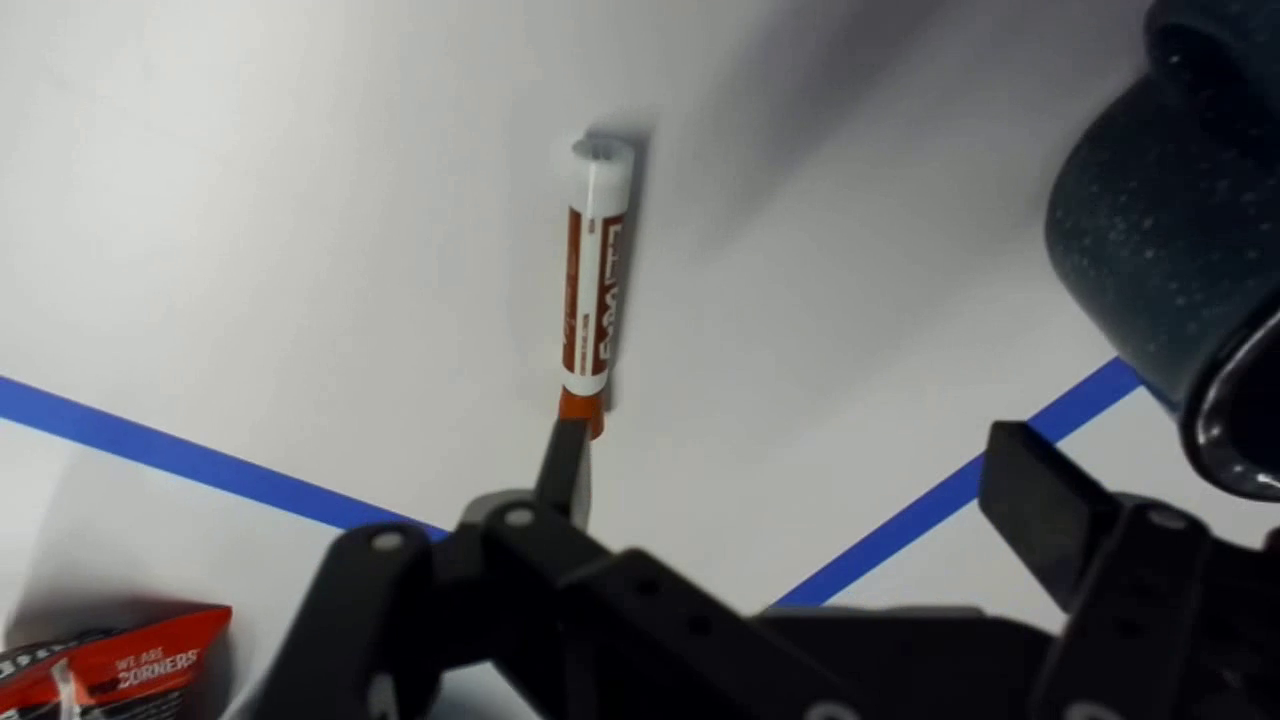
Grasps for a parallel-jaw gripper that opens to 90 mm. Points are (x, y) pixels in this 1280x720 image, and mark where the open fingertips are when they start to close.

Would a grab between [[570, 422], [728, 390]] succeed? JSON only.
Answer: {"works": false, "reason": "misses"}

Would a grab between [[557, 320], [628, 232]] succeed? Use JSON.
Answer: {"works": false, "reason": "too_narrow"}

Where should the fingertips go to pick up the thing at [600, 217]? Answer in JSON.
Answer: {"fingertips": [[532, 284], [646, 292]]}

